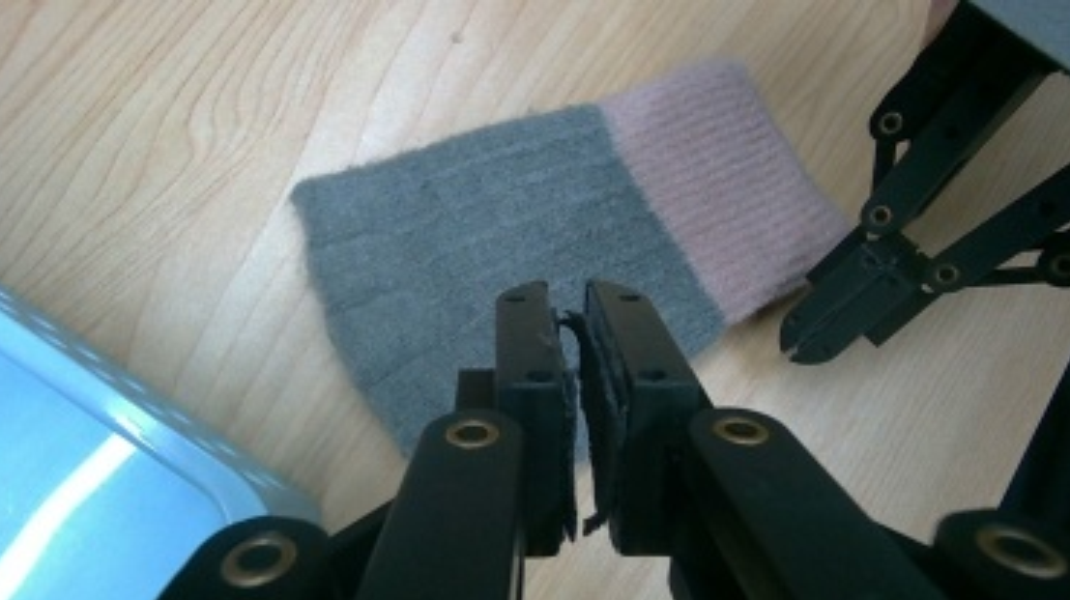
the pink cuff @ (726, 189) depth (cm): 21
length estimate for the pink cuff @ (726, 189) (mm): 82
